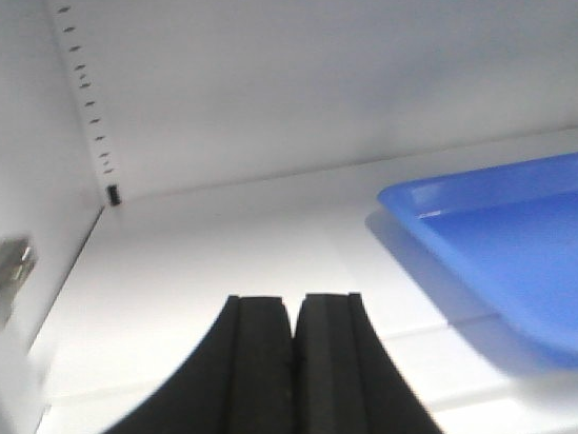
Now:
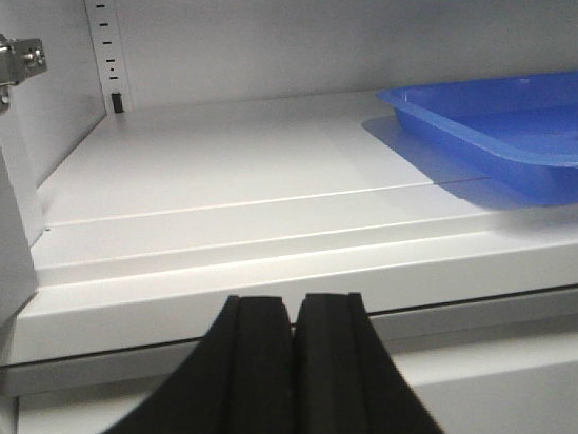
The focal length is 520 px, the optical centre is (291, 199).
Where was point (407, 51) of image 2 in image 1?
[405, 119]
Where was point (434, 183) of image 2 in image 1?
[448, 324]
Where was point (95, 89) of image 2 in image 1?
[89, 185]
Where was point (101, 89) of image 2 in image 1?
[96, 181]
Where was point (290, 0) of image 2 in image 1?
[283, 79]
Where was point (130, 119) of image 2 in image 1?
[127, 214]
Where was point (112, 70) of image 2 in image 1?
[106, 163]
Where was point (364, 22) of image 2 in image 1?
[360, 95]
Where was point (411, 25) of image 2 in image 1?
[407, 94]
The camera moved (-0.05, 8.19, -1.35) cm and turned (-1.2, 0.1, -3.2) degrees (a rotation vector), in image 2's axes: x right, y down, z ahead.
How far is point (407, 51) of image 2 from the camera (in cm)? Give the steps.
In image 1: (405, 119)
Lens distortion: small
Without the rotation = (405, 119) rotated by (1.2, -0.1, 3.2) degrees = (409, 114)
Shift in y = 114 − 51 = 63 px
Pixels from centre = 114 − 199 = -85 px
Depth = (focal length × move down − pixels from centre × move ahead) ÷ shift = (520 × 8.19 − (-85) × (-1.35)) ÷ 63 = (4258.8 − 114.75) ÷ 63 = 4144.05 ÷ 63 = 65.8 cm
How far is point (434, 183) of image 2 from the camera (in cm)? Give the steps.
In image 1: (448, 324)
Lens distortion: small
Without the rotation = (448, 324) rotated by (1.2, -0.1, 3.2) degrees = (439, 321)
Shift in y = 321 − 183 = 138 px
Pixels from centre = 321 − 199 = 122 px
Depth = (focal length × move down − pixels from centre × move ahead) ÷ shift = (520 × 8.19 − 122 × (-1.35)) ÷ 138 = (4258.8 − (-164.7)) ÷ 138 = 4423.5 ÷ 138 = 32.1 cm
